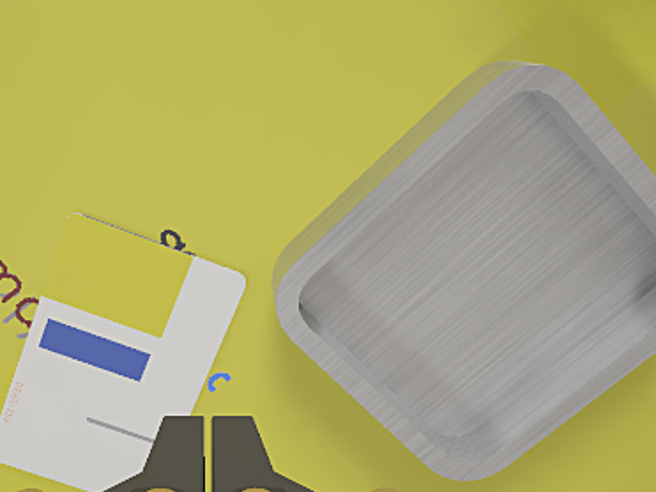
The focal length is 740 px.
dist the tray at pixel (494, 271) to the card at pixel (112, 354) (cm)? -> 11.3cm
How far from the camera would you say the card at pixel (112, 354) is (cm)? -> 21.0cm
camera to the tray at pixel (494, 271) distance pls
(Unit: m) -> 0.217m
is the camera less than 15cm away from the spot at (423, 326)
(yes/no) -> no
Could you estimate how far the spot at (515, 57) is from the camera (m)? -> 0.203m
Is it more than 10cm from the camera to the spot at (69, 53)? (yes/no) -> yes
